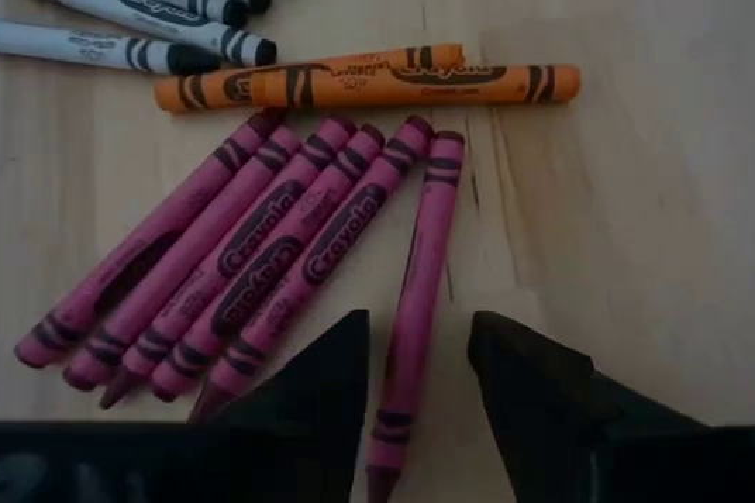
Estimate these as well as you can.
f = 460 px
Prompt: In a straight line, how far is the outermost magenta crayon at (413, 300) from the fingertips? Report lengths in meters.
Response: 0.010 m

